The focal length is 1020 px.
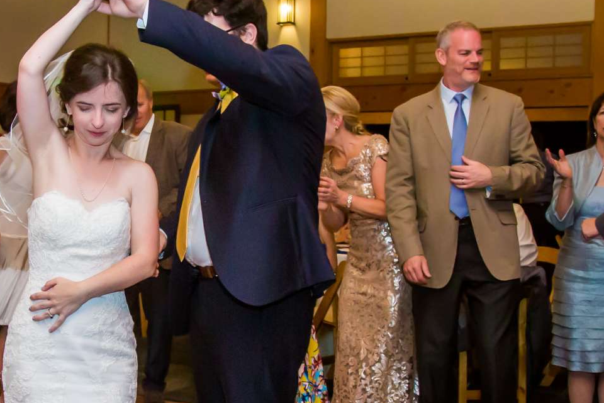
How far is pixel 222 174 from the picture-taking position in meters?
2.54

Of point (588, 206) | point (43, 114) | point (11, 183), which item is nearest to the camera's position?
point (43, 114)

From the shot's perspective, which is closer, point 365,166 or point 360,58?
point 365,166

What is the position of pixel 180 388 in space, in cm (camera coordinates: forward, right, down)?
(555, -67, 104)

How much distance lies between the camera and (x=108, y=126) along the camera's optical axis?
2.50 metres

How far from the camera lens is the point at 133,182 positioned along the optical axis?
101 inches

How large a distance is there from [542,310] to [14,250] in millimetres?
3076

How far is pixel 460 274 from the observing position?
3.79 m

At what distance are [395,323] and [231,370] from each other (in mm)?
1672

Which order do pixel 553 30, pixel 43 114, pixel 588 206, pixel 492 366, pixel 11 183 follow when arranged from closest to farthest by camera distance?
pixel 43 114 < pixel 11 183 < pixel 492 366 < pixel 588 206 < pixel 553 30

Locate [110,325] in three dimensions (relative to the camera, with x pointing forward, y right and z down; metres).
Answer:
(2.50, -0.48, 0.31)

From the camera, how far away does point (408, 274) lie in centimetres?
378

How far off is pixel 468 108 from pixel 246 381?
1.76m

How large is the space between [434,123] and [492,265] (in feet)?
1.85

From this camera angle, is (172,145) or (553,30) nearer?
(172,145)

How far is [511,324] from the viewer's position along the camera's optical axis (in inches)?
148

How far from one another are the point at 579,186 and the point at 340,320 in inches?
44.7

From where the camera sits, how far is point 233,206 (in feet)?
8.21

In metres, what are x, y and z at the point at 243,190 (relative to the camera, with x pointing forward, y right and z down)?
(2.50, -0.15, -0.03)

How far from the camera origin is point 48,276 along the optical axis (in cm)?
249

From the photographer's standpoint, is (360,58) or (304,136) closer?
(304,136)

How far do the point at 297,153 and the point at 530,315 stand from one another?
3.72m

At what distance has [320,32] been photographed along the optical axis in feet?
41.5
